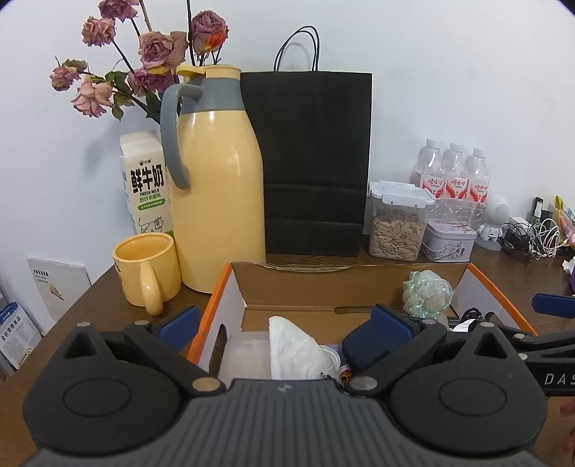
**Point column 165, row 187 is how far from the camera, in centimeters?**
42.8

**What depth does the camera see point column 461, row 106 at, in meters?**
0.450

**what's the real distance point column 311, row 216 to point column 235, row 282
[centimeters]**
20.6

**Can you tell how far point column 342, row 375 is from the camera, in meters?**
0.213

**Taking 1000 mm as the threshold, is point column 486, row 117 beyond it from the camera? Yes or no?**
No.

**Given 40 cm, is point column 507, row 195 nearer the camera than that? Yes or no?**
No.

